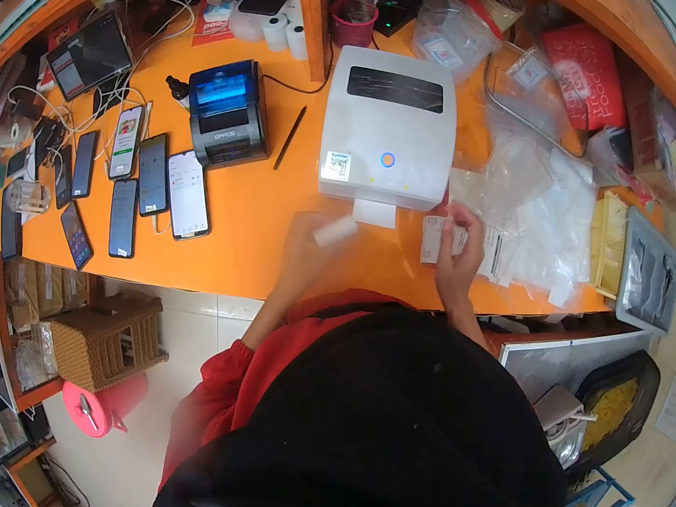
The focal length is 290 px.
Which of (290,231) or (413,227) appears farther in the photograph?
(413,227)

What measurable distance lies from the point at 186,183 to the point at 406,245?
16.54 inches

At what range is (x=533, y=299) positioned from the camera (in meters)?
0.495

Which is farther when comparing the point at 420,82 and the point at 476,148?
the point at 476,148

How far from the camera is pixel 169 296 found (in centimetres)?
124.2

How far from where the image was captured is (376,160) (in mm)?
347

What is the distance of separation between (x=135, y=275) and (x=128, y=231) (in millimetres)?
92

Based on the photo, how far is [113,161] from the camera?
1.527ft

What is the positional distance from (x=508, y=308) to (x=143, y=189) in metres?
0.766

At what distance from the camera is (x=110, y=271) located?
47.8cm

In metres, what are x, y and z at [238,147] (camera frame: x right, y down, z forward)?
(-0.166, -0.180, 0.445)

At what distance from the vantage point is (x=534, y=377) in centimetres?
47.9

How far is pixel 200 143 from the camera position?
1.365 ft

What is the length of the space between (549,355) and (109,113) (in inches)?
45.57

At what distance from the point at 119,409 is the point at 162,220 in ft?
3.902

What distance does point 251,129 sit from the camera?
16.54 inches

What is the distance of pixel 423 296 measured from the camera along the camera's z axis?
48.7 cm

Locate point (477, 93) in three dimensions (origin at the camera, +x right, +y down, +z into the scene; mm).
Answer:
(301, -340, 496)

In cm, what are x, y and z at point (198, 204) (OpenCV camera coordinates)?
(-25.2, -9.1, 47.9)

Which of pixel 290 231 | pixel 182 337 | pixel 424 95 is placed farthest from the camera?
pixel 182 337

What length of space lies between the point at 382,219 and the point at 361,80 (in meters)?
0.197

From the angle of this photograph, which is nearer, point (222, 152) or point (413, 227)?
point (222, 152)

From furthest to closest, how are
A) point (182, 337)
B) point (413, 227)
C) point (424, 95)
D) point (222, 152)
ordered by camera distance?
point (182, 337) → point (413, 227) → point (222, 152) → point (424, 95)
